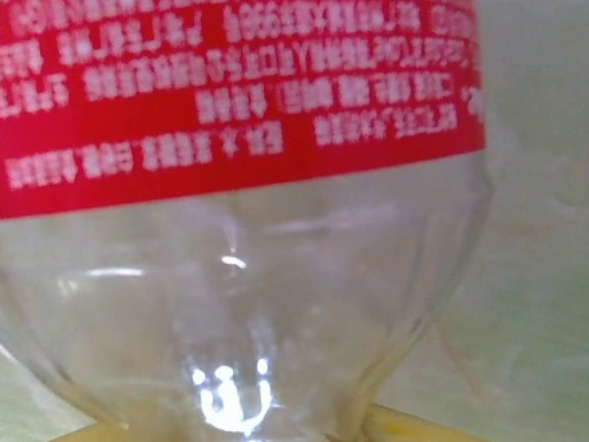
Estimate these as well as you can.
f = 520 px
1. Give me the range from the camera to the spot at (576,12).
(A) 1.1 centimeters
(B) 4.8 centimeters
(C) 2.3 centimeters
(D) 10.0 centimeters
D
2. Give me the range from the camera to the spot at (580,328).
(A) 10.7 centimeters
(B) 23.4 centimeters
A
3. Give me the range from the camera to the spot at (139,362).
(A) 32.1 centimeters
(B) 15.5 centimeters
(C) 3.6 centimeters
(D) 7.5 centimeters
D
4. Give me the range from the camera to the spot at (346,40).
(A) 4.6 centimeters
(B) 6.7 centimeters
B
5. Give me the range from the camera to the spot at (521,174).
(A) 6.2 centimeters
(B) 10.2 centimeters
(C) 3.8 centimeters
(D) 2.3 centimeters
B
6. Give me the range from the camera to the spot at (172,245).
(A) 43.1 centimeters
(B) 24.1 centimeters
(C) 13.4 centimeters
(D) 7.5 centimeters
D
